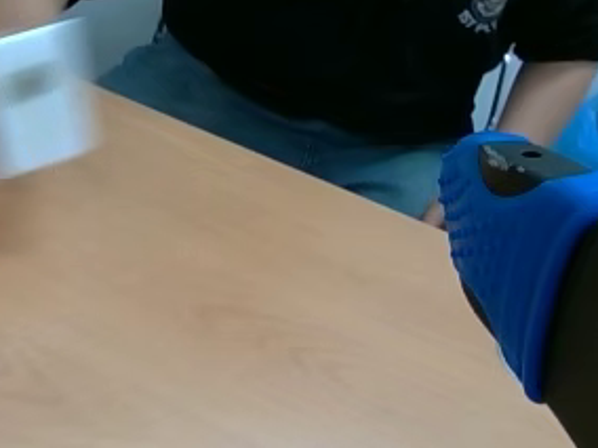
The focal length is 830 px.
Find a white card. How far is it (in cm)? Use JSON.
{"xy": [24, 83], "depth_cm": 48.0}
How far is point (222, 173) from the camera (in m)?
0.664
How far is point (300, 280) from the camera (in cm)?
60.0
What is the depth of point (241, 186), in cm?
66.0
